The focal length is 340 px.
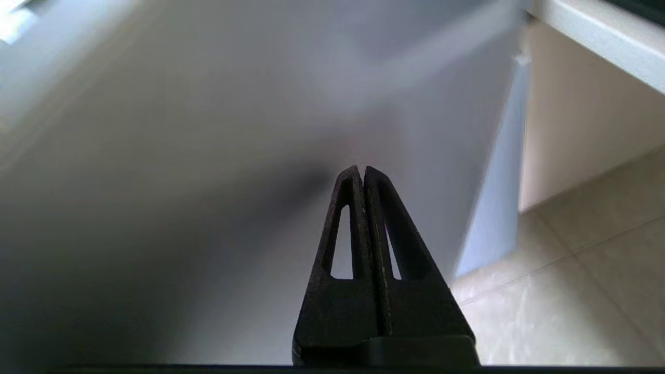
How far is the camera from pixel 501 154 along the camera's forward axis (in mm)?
650

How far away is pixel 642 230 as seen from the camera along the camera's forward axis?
0.980m

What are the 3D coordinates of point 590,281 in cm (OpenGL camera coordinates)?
(75.0, -26.9, -97.1)

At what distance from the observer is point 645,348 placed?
85.3 cm

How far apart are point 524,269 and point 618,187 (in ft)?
1.270

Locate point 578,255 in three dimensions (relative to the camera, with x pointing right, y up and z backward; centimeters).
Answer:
(74.8, -20.1, -101.7)

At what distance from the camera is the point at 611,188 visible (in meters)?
1.053

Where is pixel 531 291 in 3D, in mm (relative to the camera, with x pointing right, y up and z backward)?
(607, -311, -1023)

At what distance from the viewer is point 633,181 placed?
1052mm

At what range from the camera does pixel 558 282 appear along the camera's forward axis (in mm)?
1003

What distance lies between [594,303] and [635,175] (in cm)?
43.5

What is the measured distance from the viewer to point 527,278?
1044 millimetres

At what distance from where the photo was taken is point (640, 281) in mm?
924

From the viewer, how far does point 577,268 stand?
100.0 cm

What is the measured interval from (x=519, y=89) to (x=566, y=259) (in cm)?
73.6
